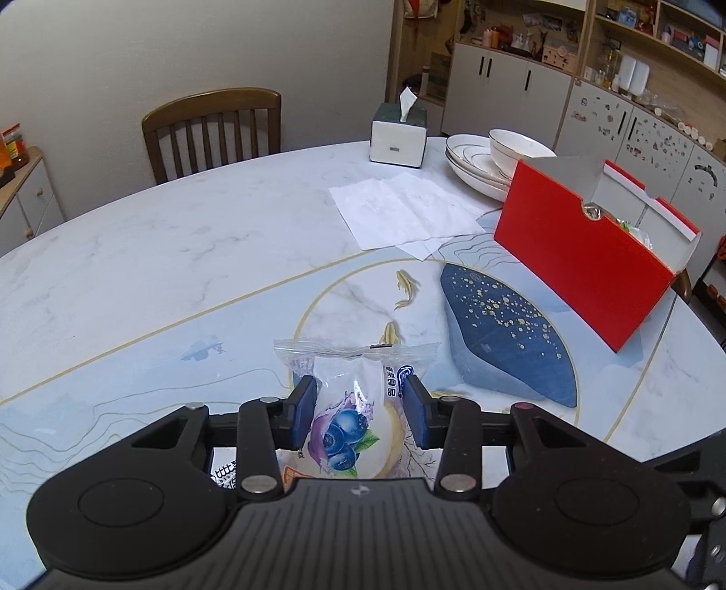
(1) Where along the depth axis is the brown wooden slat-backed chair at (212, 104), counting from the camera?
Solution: 858 mm
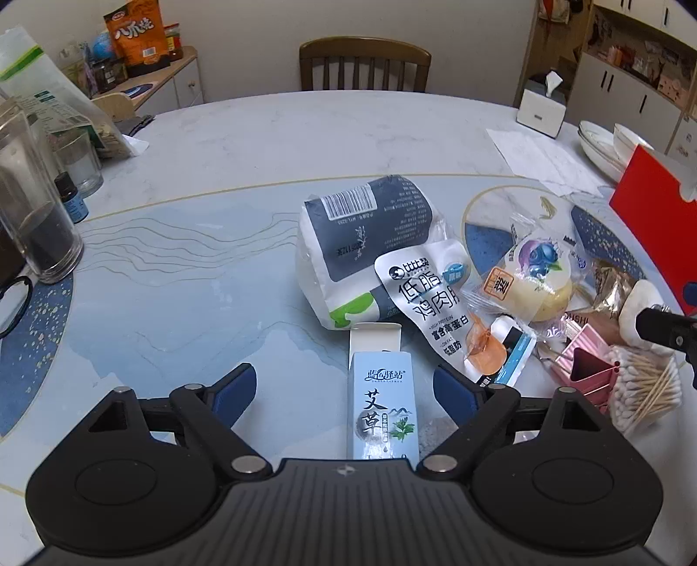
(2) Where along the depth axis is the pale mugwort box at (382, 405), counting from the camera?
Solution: 145 mm
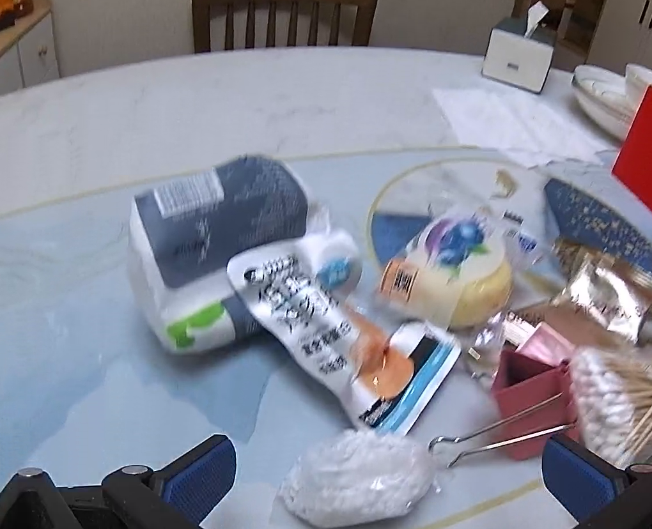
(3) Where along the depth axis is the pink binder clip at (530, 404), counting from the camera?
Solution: 178 mm
